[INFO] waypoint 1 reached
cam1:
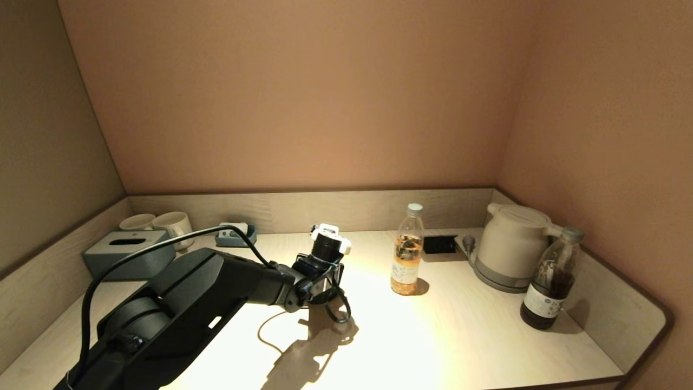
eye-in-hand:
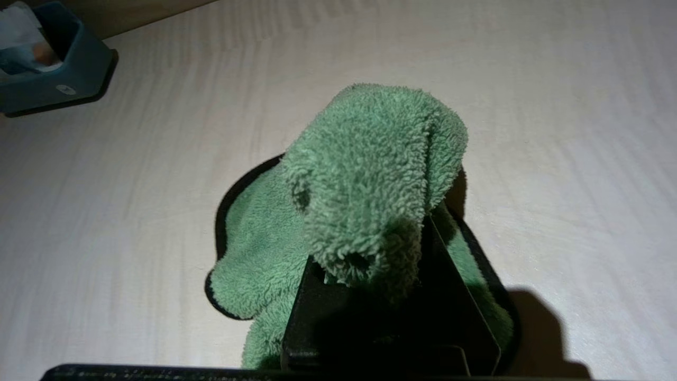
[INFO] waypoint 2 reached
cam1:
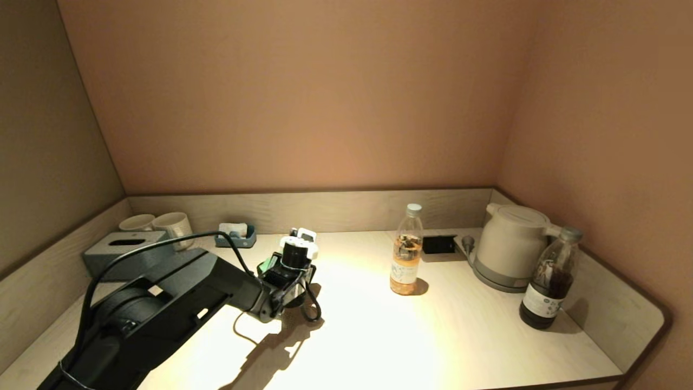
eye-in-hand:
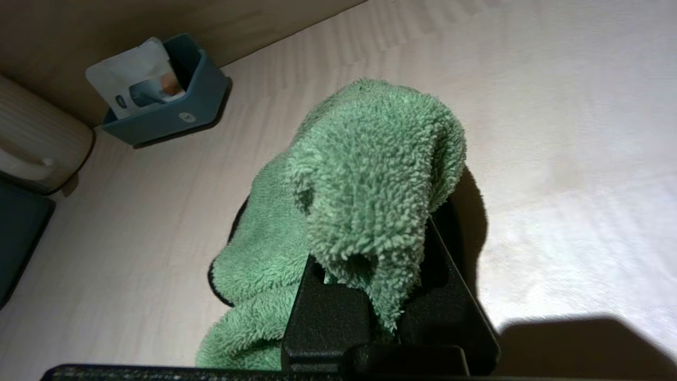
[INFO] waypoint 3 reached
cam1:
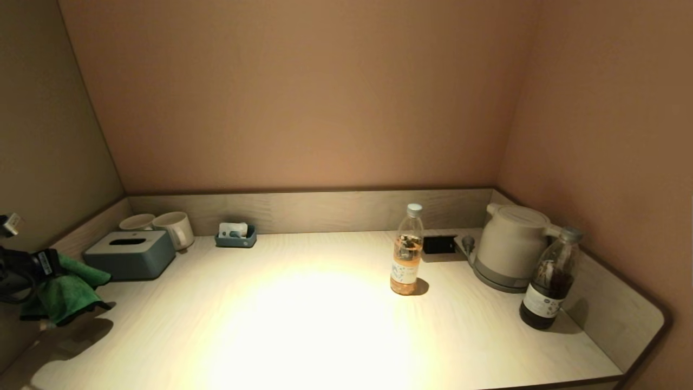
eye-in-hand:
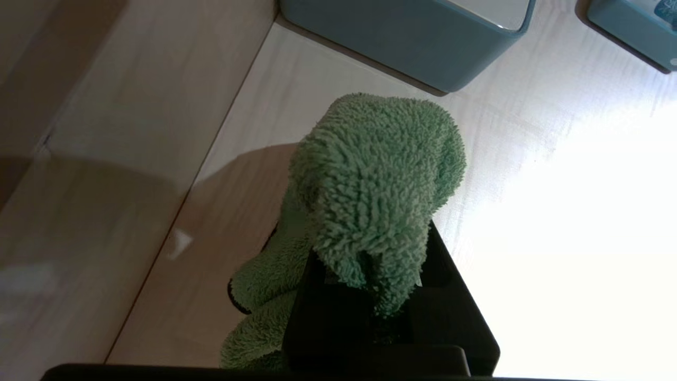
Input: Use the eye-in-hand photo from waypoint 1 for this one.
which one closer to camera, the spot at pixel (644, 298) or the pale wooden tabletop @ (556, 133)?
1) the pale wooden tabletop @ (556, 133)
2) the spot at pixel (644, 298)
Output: 2) the spot at pixel (644, 298)
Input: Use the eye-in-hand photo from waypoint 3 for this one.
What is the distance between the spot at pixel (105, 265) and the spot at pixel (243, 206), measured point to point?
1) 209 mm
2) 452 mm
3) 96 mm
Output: 3) 96 mm
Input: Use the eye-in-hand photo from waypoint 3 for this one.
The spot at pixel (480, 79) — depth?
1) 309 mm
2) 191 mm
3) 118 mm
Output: 1) 309 mm
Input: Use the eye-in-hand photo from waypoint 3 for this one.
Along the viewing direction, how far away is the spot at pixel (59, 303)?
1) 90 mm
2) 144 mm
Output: 2) 144 mm
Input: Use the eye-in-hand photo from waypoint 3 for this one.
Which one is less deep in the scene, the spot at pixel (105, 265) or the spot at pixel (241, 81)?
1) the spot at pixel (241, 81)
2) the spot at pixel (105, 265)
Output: 2) the spot at pixel (105, 265)
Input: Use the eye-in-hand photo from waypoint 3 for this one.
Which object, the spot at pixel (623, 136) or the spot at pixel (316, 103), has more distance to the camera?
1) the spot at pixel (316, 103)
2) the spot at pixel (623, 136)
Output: 2) the spot at pixel (623, 136)
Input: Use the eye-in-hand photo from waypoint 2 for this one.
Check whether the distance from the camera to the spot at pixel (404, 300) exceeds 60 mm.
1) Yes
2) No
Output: 1) Yes
